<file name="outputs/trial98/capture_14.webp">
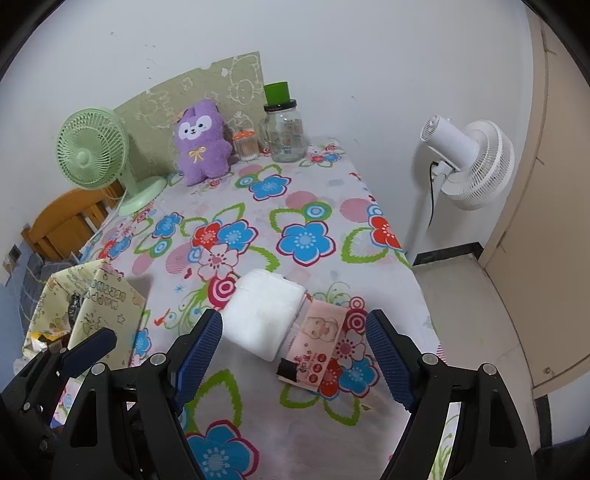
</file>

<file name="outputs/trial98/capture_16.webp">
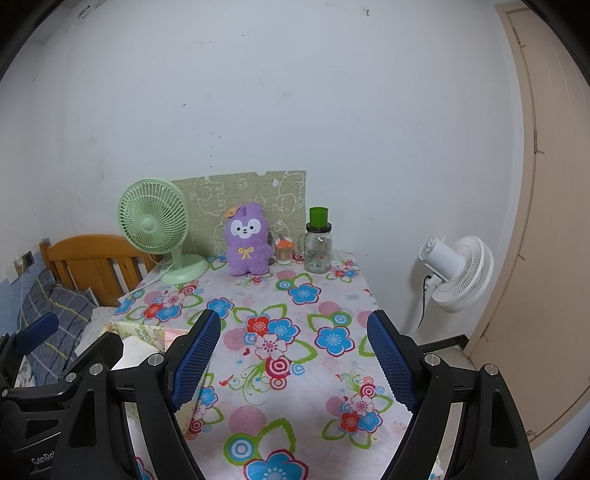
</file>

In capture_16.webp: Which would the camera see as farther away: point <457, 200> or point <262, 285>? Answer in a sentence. That would be point <457, 200>.
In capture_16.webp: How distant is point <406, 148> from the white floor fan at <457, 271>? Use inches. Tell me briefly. approx 17.8 inches
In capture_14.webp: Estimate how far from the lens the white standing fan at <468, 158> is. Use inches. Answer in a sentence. Its depth is about 16.8 inches.
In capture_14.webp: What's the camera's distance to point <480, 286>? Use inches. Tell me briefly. 36.0 inches or so.
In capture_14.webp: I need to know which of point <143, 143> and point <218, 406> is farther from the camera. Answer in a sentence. Point <143, 143> is further away.
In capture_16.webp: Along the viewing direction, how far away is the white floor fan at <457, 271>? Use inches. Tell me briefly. Close to 24.3 inches.
